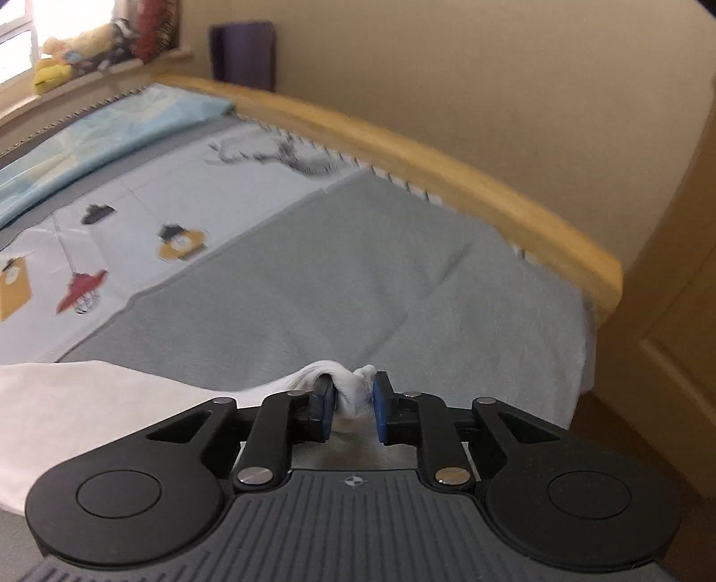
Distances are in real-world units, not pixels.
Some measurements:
Operator: How much is the distance from point (x=250, y=21) to point (x=414, y=328)?
Robot: Approximately 1.187 m.
Operator: I need to know which of the wooden bed rail at (x=425, y=156) and the light blue blanket at (x=90, y=139) is farther from the camera.
Robot: The farther one is the light blue blanket.
Operator: Point (x=414, y=328) — depth?
Robot: Looks like 0.284 m.
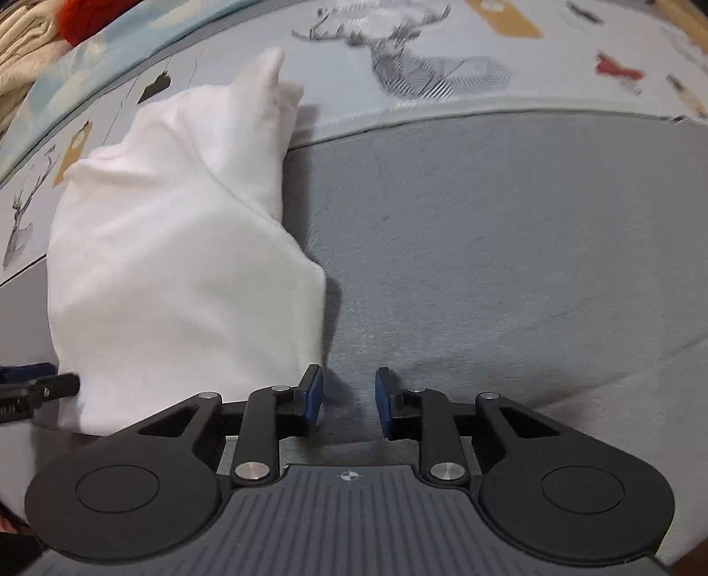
Operator: How much is the distance from the grey sheet at (x=486, y=244) to point (x=77, y=398)?
Robot: Approximately 0.319 m.
Operator: I need to know which of point (x=330, y=179) and the grey sheet at (x=486, y=244) is farther from the camera.
Robot: The farther one is point (x=330, y=179).
Operator: Point (x=77, y=398) — depth?
Robot: Looks like 0.188 m.
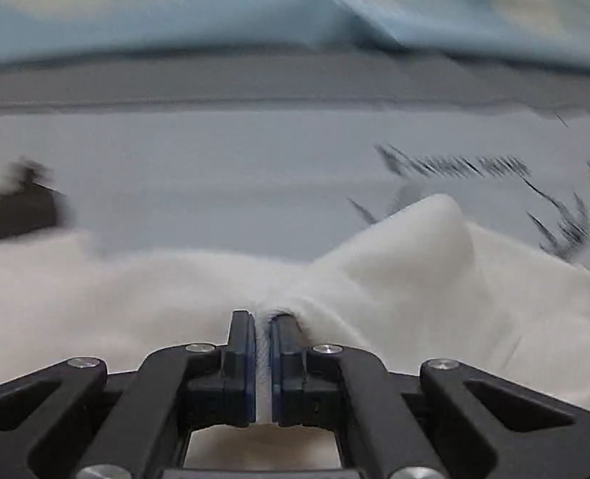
Operator: How much is the distance from the printed sheet at (x=208, y=168) to point (x=108, y=97)?
Robot: Approximately 0.104 m.
Operator: I need to know which of the printed sheet at (x=208, y=168) and point (x=425, y=19) is farther from the camera.
Robot: The farther one is point (x=425, y=19).
Operator: Point (x=241, y=396) — depth?
Robot: Looks like 0.103 m.
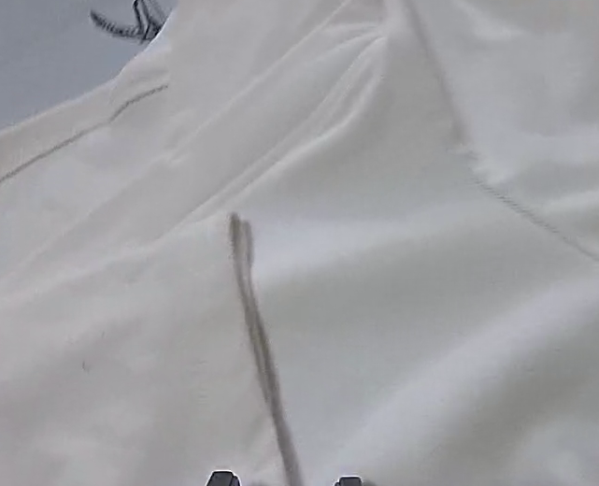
Operator: How much is the distance from the white T-shirt at (x=294, y=262) to point (x=312, y=471)?
Robot: Approximately 0.070 m.
Operator: I need to know which of point (x=474, y=419) and the white T-shirt at (x=294, y=262) is farther from the camera.
Robot: The farther one is the white T-shirt at (x=294, y=262).
Operator: Point (x=264, y=143) — depth?
Robot: Looks like 0.253 m.
